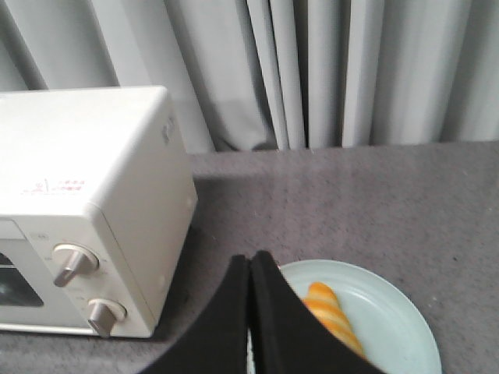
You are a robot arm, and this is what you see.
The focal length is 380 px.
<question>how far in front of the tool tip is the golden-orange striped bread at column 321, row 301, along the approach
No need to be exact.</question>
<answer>approximately 9 in</answer>
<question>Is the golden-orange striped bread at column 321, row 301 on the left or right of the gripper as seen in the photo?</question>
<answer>right</answer>
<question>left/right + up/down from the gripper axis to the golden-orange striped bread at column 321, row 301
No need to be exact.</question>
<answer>right by 3 in and down by 7 in</answer>
